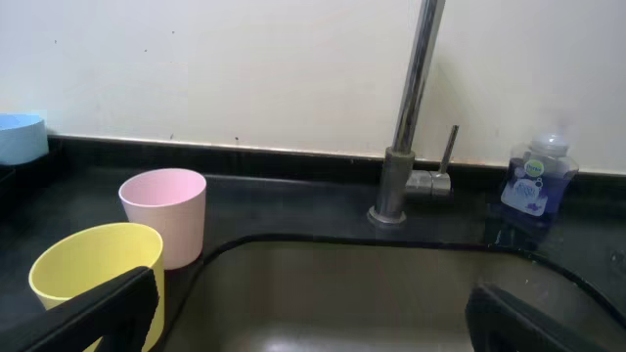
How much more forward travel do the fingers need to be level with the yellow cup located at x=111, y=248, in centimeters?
11.8 centimeters

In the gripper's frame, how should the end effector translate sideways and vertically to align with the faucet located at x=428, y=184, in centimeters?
Right by 14.3 centimeters, then down by 12.2 centimeters

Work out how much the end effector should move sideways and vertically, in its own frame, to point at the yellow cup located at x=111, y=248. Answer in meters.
Left by 0.157 meters, then down by 0.087 meters

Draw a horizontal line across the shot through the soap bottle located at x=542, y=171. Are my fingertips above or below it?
Below

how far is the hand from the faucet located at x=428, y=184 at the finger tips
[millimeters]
345 millimeters

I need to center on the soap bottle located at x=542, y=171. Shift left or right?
Right

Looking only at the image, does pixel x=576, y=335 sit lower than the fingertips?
Yes

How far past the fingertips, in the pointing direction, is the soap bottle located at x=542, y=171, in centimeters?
31.4 centimeters

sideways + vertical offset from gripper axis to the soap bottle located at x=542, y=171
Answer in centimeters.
Right by 30.1 centimeters, then down by 11.6 centimeters

